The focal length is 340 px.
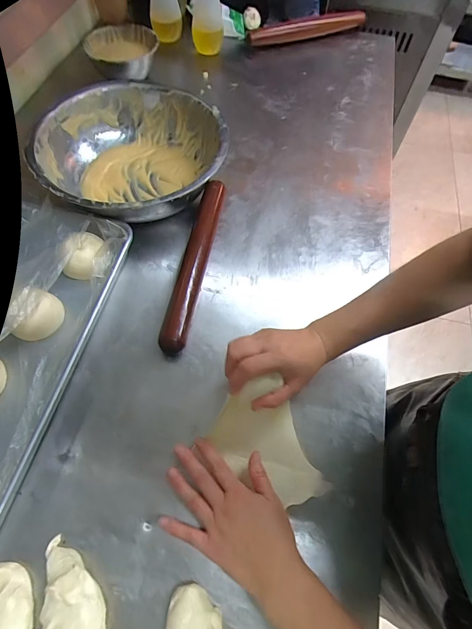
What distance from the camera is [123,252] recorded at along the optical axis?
1.718 feet

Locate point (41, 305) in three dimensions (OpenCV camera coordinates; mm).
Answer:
(-270, -13, 473)

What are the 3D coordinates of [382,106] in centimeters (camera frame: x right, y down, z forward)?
(33.5, -47.6, 78.1)

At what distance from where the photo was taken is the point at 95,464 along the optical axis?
418 mm

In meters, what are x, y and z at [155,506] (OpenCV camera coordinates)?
(-0.094, 0.225, 0.401)

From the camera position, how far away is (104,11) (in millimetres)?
1012

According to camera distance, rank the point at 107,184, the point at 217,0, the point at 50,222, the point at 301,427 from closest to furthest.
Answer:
the point at 301,427, the point at 50,222, the point at 107,184, the point at 217,0

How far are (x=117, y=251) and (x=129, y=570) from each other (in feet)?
1.338

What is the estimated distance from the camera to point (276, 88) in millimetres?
827

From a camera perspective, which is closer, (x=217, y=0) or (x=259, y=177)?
(x=259, y=177)

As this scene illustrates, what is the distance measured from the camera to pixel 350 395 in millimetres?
462

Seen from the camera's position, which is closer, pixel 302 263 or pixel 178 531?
pixel 178 531

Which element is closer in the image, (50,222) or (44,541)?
(44,541)

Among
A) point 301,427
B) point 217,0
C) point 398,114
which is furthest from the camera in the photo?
point 398,114

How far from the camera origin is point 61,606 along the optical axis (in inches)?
13.26

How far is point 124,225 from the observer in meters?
0.537

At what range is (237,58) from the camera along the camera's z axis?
0.897m

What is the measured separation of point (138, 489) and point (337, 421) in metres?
0.262

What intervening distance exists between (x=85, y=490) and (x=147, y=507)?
76 mm

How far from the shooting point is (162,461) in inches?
16.83

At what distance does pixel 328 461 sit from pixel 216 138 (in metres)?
0.549

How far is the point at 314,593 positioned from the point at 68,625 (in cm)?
24.0

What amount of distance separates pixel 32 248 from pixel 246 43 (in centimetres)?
85.3
